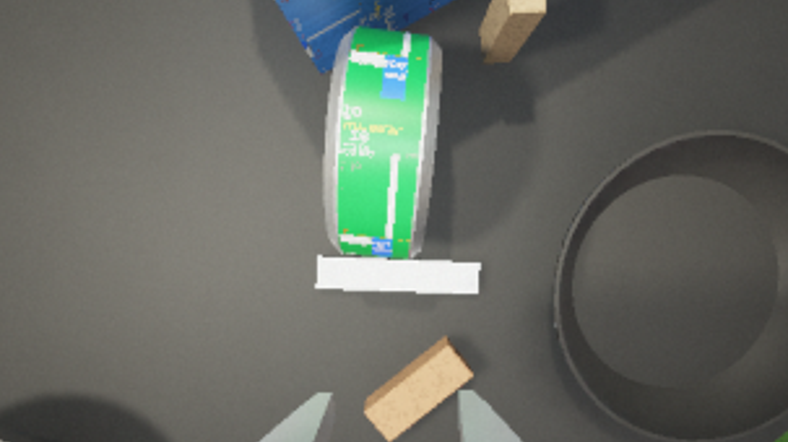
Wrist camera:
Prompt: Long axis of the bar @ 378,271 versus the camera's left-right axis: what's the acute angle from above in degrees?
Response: 2

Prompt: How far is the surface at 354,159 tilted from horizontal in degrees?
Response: 12

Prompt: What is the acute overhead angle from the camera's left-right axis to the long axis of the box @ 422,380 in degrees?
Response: 39

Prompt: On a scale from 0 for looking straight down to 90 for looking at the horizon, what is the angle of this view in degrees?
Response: 2

